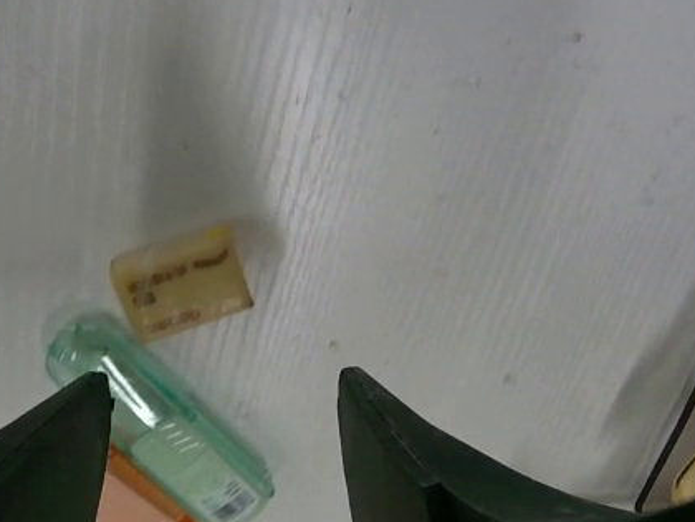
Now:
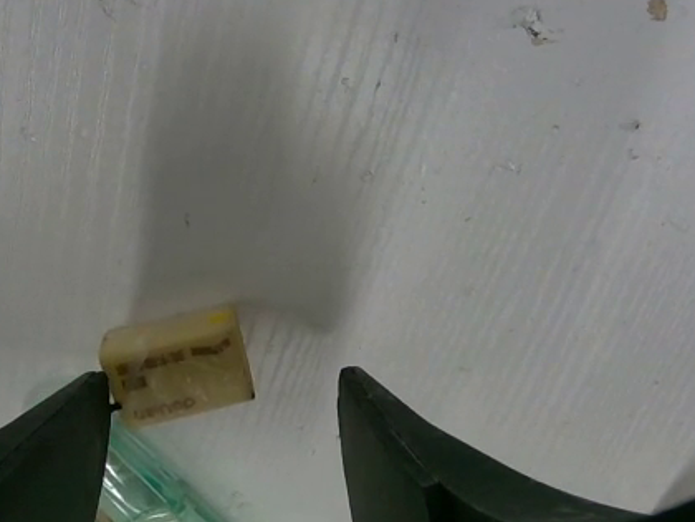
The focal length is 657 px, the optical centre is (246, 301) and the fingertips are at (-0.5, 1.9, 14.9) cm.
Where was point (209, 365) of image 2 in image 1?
[210, 277]
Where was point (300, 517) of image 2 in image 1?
[302, 423]
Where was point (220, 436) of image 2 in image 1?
[224, 349]
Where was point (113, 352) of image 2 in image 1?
[122, 272]
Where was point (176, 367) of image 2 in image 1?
[180, 280]
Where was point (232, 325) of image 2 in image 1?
[229, 239]
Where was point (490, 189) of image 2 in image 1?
[454, 102]
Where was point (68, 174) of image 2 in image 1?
[74, 105]
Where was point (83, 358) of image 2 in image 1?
[94, 283]
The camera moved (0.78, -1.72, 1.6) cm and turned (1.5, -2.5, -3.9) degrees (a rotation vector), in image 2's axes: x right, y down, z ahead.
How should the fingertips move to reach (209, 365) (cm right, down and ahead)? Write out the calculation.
Same point in image 1: (210, 277)
Lens distortion: small
Without the rotation = (210, 277) rotated by (-1.5, 2.5, 3.9) degrees = (240, 293)
Shift in y = 293 - 365 = -72 px
Pixels from centre = 293 - 301 = -8 px
Depth = (focal length · move down - pixels from centre · move ahead) / shift = (657 · (-1.72) - (-8) · 1.6) / (-72) = (-1130.04 - (-12.8)) / (-72) = -1117.24 / (-72) = 15.5 cm
Right of the camera = (x - centre x) · depth / focal length = (209 - 246) · 15.5 / 657 = -0.9 cm
Down from the camera = (y - centre y) · depth / focal length = (365 - 301) · 15.5 / 657 = 1.5 cm
Offset = (right, down, depth) - fingertips = (-0.9, 1.5, 15.5) - (-0.5, 1.9, 14.9) = (-0.4, -0.4, 0.6) cm
Between the fingers? maybe
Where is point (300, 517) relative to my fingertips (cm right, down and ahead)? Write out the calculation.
Same point in image 1: (302, 423)
Lens distortion: small
Without the rotation = (302, 423) rotated by (-1.5, 2.5, 3.9) degrees = (322, 446)
Shift in y = 446 - 517 = -71 px
Pixels from centre = 446 - 301 = 145 px
Depth = (focal length · move down - pixels from centre · move ahead) / shift = (657 · (-1.72) - 145 · 1.6) / (-71) = (-1130.04 - 232) / (-71) = -1362.04 / (-71) = 19.2 cm
Right of the camera = (x - centre x) · depth / focal length = (300 - 246) · 19.2 / 657 = 1.6 cm
Down from the camera = (y - centre y) · depth / focal length = (517 - 301) · 19.2 / 657 = 6.3 cm
Offset = (right, down, depth) - fingertips = (1.6, 6.3, 19.2) - (-0.5, 1.9, 14.9) = (2.1, 4.4, 4.3) cm
Between the fingers? no
